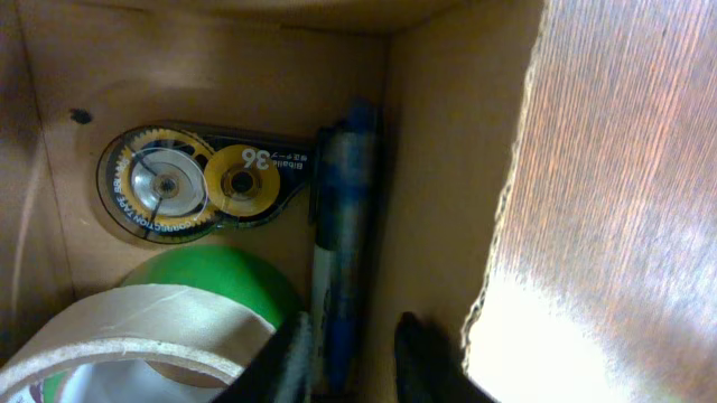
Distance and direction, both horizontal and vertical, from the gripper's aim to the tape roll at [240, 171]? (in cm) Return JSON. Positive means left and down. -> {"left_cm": 4.6, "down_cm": -2.0}
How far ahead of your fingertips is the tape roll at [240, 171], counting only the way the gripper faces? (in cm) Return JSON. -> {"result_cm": 6.4}
